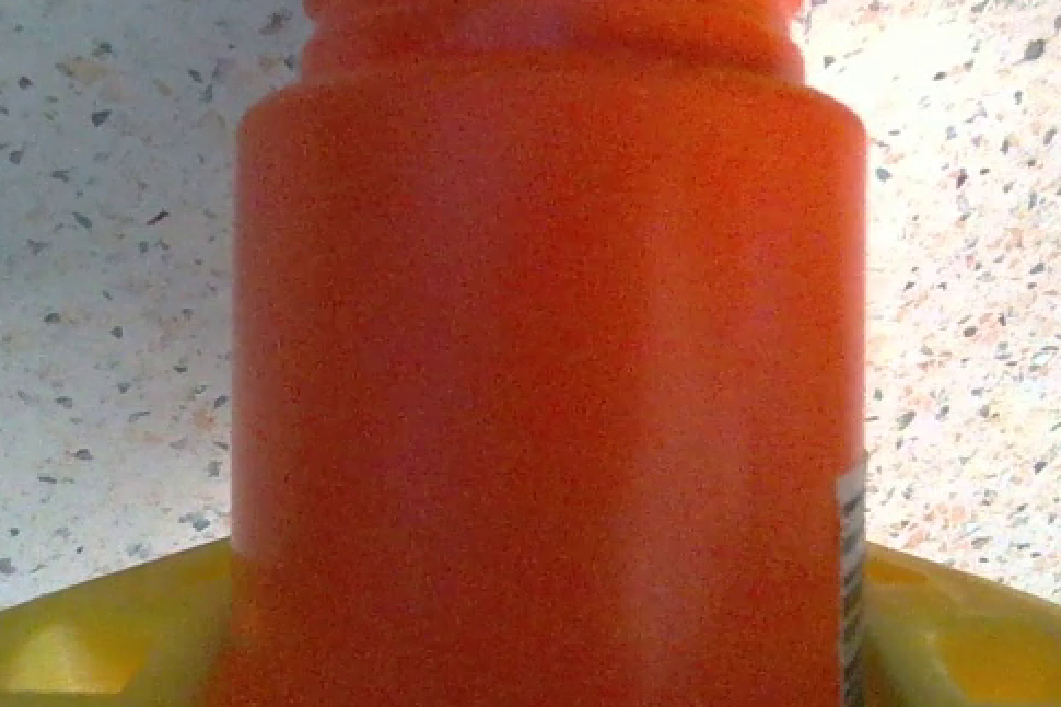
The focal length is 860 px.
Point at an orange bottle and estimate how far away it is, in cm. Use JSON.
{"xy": [541, 287], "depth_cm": 5.0}
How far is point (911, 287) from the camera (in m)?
0.149
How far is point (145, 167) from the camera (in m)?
0.114
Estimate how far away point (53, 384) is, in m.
0.123
